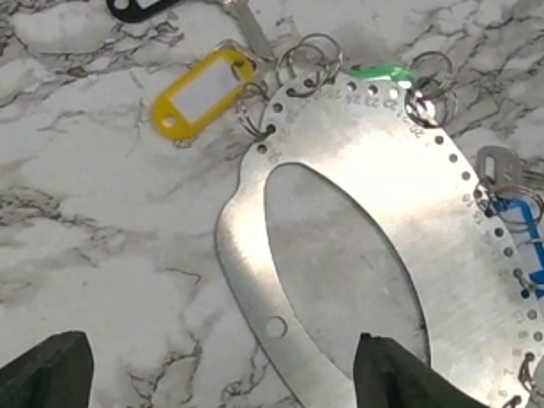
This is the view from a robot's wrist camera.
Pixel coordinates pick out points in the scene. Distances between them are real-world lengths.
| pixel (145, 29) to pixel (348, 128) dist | 3.8 in. |
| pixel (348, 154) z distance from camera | 11.9 in. |
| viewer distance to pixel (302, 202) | 11.6 in. |
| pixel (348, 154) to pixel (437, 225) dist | 1.9 in. |
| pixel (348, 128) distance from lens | 12.0 in. |
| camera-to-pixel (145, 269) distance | 10.9 in. |
